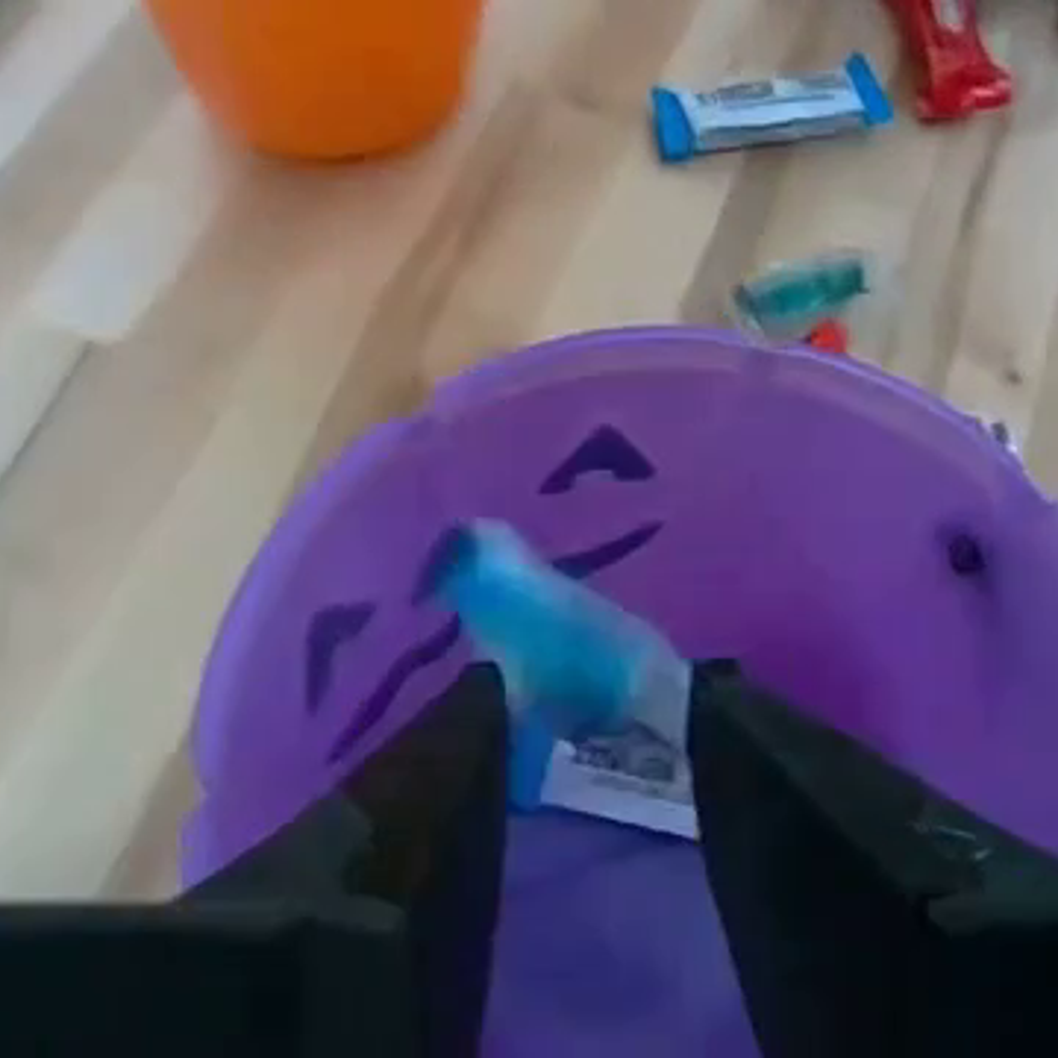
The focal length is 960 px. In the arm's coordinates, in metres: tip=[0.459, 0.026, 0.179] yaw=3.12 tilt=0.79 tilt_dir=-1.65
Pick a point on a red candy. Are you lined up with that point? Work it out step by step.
Red candy: pixel (965, 86)
Spot straight below the gripper: (514, 871)
Offset right in the image ≈ 0.183 m
Offset up in the image ≈ 0.302 m
Image right, in the arm's axes = (cos(yaw), sin(yaw)) = (cos(3.12), sin(3.12)) = (-1.000, 0.022)
Image up, in the arm's axes = (-sin(yaw), cos(yaw)) = (-0.022, -1.000)
Move = offset right × image right + offset up × image up = 0.183 × (-1.000, 0.022) + 0.302 × (-0.022, -1.000) = (-0.190, -0.298) m
Goal = tip + move = (0.459, 0.026) + (-0.190, -0.298) = (0.269, -0.272) m
Distance to move = √((-0.190)² + (-0.298)²) = 0.353 m
Lined up (within 0.02 m)? 0.353 ≥ 0.02, so no
